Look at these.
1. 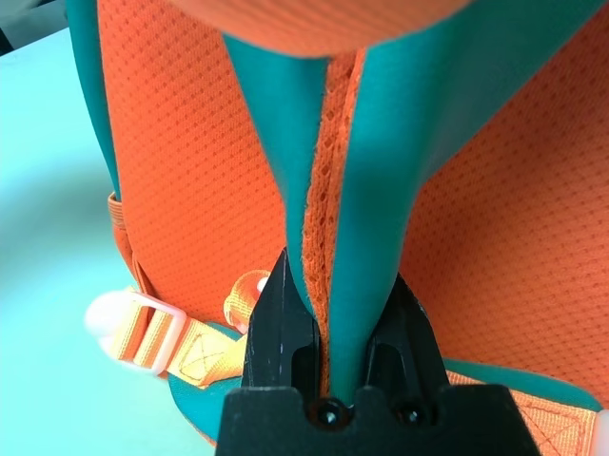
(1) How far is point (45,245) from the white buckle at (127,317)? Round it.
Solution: roughly 7 inches
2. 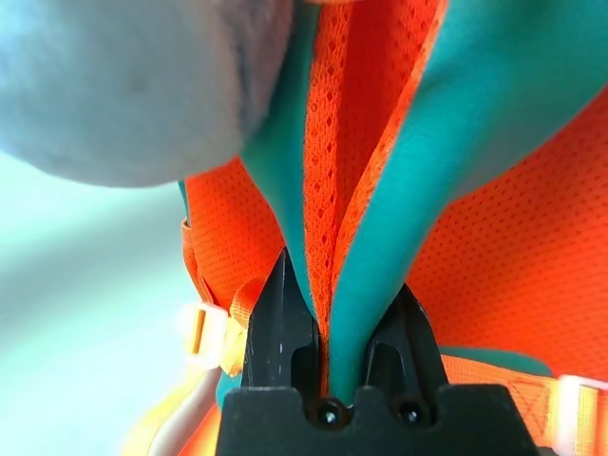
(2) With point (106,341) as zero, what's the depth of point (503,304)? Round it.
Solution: Looks like -6 inches.
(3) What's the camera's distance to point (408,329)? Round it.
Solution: Its depth is about 3 inches.
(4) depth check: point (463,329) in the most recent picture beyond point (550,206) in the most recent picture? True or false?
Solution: true
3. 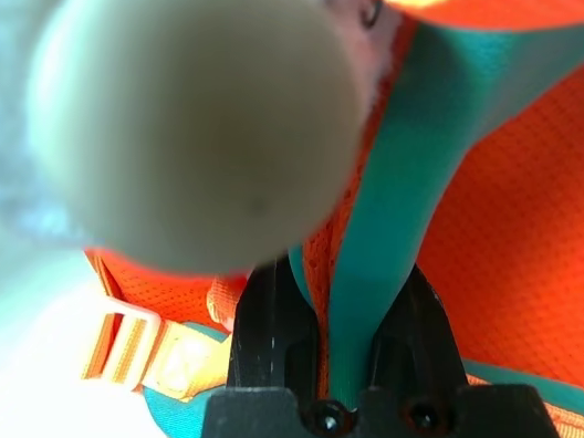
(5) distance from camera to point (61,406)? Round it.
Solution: Roughly 8 inches from the viewpoint.
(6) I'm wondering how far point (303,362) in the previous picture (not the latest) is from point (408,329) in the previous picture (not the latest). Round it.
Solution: About 1 inch, straight-line.
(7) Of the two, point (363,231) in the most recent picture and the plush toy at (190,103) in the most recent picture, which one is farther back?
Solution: That's point (363,231) in the most recent picture.
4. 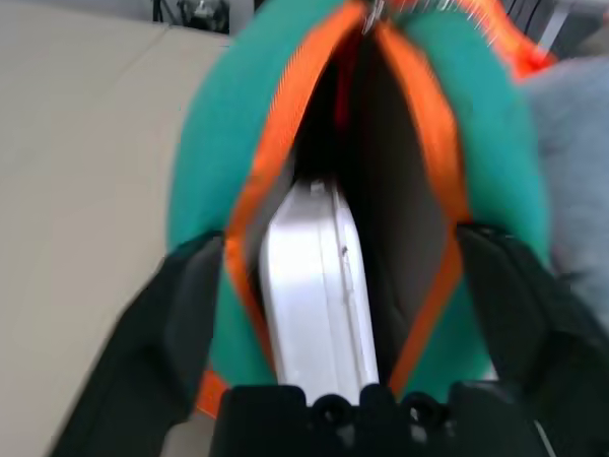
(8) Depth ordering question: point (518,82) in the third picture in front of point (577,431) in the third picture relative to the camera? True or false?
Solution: true
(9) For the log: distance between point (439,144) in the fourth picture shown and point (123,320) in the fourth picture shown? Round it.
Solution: I'd say 4 inches.
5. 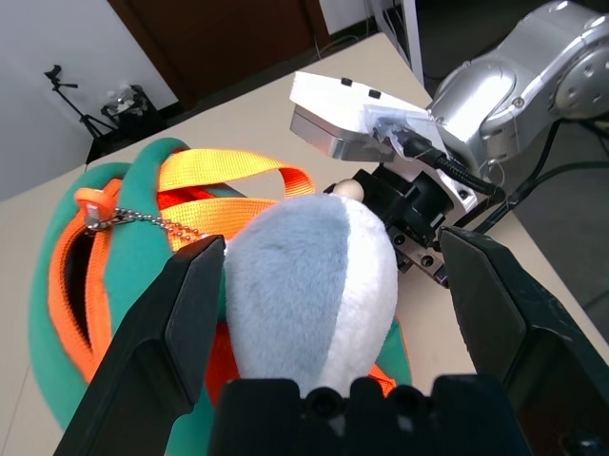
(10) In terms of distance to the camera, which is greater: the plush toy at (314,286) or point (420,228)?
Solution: The more distant is point (420,228).
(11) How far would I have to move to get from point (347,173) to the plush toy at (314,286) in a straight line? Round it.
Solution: They're about 15 inches apart.
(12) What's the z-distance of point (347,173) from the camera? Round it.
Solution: Depth: 19 inches.
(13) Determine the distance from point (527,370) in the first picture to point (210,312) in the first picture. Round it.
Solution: Around 5 inches.
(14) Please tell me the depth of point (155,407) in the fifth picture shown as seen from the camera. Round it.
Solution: Looks like 3 inches.
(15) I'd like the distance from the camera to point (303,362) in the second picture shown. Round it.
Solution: Somewhere near 3 inches.
